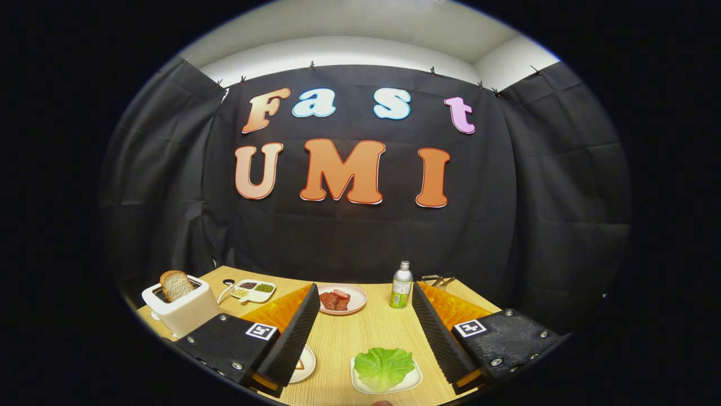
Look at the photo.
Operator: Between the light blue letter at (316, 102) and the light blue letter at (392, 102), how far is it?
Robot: 0.393 meters.
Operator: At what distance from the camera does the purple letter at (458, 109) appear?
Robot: 0.802 meters.
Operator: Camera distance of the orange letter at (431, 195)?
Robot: 0.811 meters.
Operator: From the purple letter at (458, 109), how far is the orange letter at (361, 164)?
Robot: 0.698 meters.
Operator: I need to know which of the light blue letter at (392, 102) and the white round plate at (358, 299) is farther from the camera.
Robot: The light blue letter.
